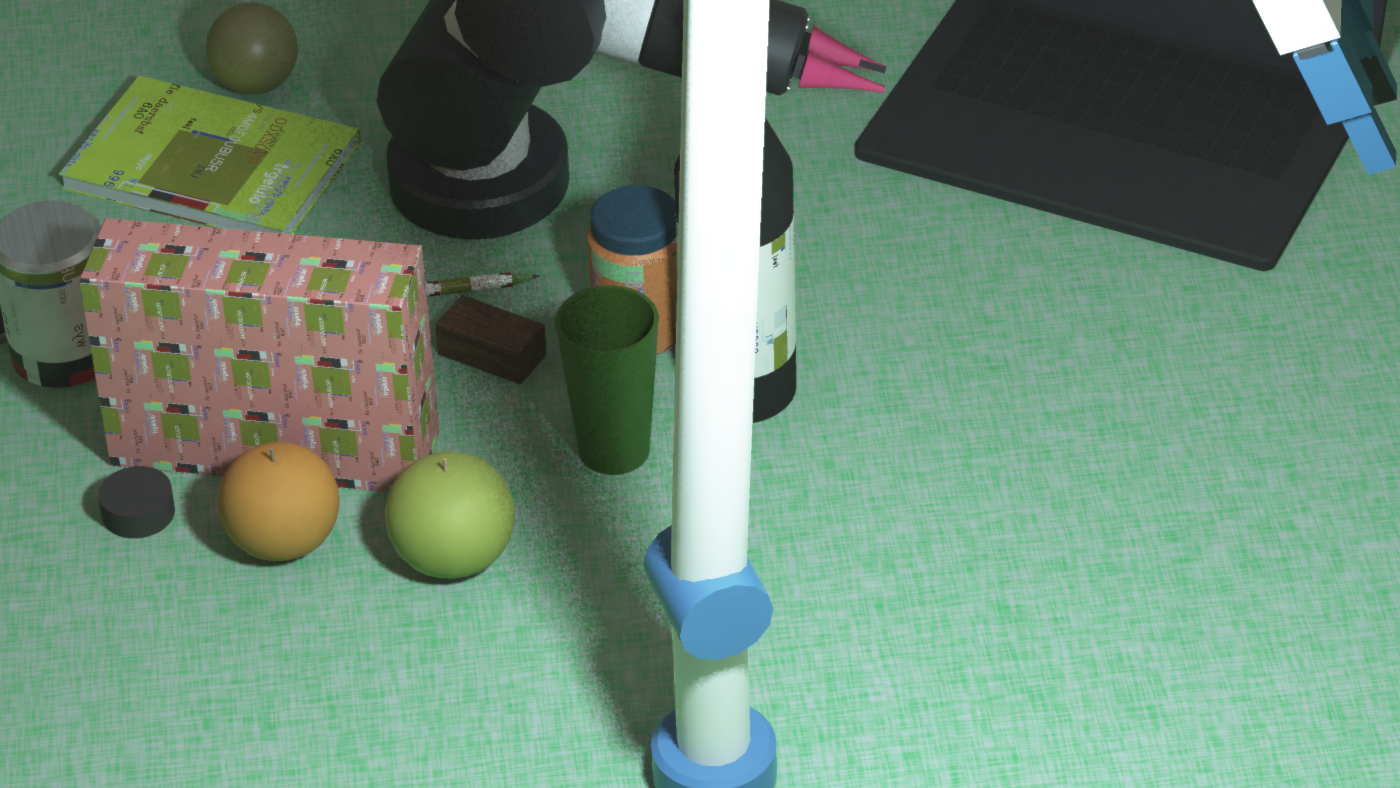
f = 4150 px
The image puts the block at pixel (491, 339) at a depth of 2.8 metres.
The vector from the block at pixel (491, 339) to the can at pixel (47, 292) has a length of 0.3 metres.
Seen from the camera, the can at pixel (47, 292) lies at a depth of 2.7 metres.
Measured from the camera, the point at (278, 146) is 3.0 metres away.
In this image, the depth of the laptop at pixel (1118, 119) is roughly 3.0 metres.
distance from the point at (490, 371) to the laptop at pixel (1118, 119) is roughly 0.5 metres
